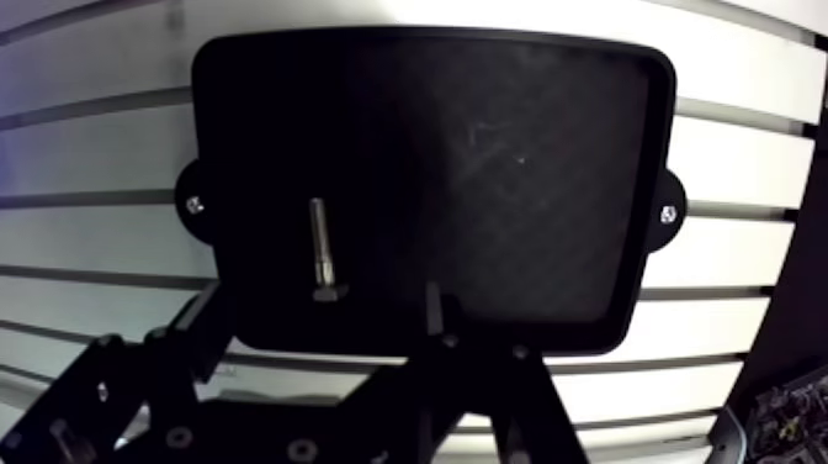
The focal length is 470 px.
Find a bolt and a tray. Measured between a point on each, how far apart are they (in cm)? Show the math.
Bolt: at (323, 253), depth: about 20.8 cm
Tray: at (492, 161), depth: about 19.7 cm
Difference in the image plane: about 8.3 cm
Depth difference = 20.8 - 19.7 = 1.1 cm
Total distance = sqrt(difference in the image plane^2 + depth difference^2) = sqrt(8.3^2 + 1.1^2) = 8.4 cm
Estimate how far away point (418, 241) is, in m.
0.21
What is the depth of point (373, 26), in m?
0.17
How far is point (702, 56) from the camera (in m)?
0.17
